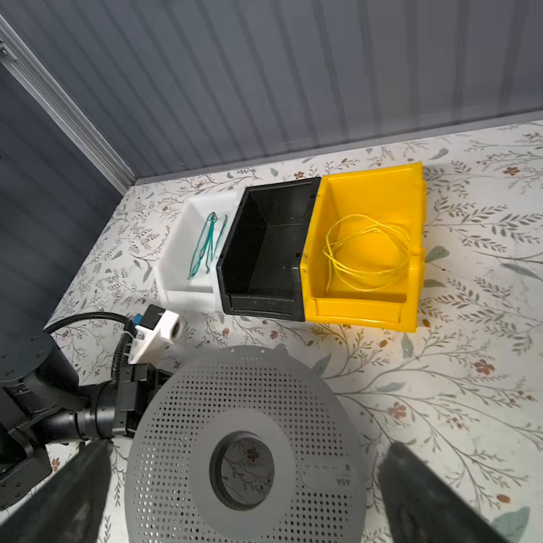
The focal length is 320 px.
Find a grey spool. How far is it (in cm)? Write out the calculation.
Pixel: (250, 393)
Endpoints: (128, 458), (363, 458)
Size in the image = 363 − 128 = 235 px
True size ≈ 19.8 cm
Distance = focal length × true size ÷ size in the image = 320 × 19.8 ÷ 235 = 27.0 cm
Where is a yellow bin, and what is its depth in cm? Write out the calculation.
Pixel: (383, 193)
Endpoints: (359, 324), (365, 171)
Size in the image = √((365 − 359)² + (324 − 171)²) = 153 px
True size ≈ 18.2 cm
Distance = focal length × true size ÷ size in the image = 320 × 18.2 ÷ 153 = 38.1 cm
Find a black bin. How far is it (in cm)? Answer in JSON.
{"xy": [263, 246], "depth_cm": 52.0}
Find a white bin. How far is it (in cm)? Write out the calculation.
Pixel: (193, 295)
Endpoints: (185, 311), (206, 195)
Size in the image = √((206 − 185)² + (311 − 195)²) = 118 px
True size ≈ 18.7 cm
Distance = focal length × true size ÷ size in the image = 320 × 18.7 ÷ 118 = 50.7 cm
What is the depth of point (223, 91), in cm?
59.6
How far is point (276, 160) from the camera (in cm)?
63.6
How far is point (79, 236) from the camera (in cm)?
80.8
